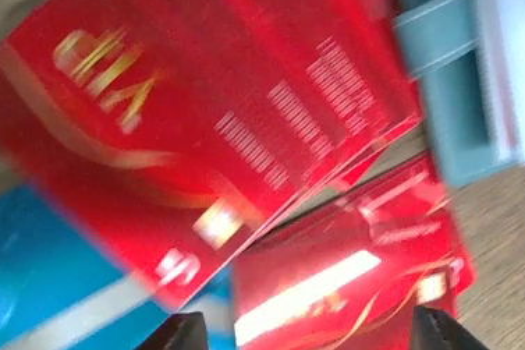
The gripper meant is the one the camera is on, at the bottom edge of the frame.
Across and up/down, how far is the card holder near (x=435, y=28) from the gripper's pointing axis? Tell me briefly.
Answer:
You'd move 4.2 centimeters to the right and 3.0 centimeters up.
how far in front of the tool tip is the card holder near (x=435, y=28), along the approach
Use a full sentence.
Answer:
Along where the gripper points, the separation between its tips and the card holder near (x=435, y=28) is 10.9 centimeters.
